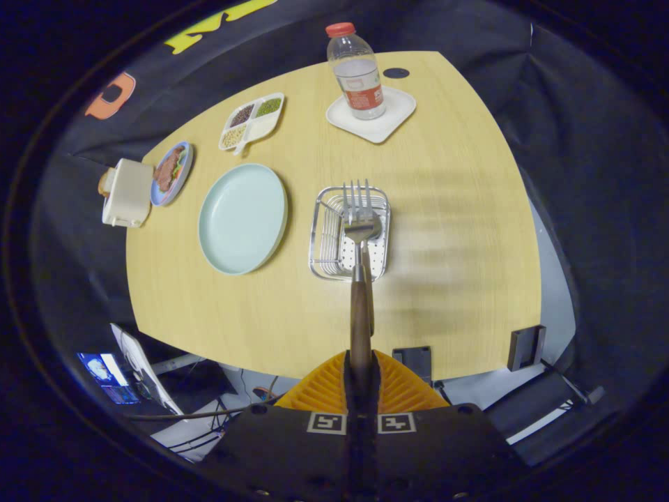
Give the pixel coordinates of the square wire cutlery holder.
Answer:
(329,241)

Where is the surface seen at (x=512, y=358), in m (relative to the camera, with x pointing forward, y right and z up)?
(0.215, 0.257, -0.188)

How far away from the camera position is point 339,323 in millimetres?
313

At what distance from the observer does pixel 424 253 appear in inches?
11.14

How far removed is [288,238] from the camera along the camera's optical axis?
34.7 cm

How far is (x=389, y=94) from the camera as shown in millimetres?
307

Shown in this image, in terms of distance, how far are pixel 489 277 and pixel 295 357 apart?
1.091 feet

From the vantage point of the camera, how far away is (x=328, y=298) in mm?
320

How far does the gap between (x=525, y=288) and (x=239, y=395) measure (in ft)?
7.615

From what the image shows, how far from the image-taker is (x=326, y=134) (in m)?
0.346

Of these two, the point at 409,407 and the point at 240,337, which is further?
the point at 240,337

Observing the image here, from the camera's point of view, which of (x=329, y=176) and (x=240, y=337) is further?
(x=240, y=337)

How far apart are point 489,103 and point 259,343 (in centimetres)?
111.1

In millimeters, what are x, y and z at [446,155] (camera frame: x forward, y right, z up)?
(282, 164, 170)

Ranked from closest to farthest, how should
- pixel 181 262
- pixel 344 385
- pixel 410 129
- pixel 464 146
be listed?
pixel 344 385, pixel 464 146, pixel 410 129, pixel 181 262

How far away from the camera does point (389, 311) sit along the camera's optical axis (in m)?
0.291

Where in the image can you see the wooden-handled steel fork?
[360, 229]

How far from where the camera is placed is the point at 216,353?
393 mm

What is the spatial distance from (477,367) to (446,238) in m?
0.234
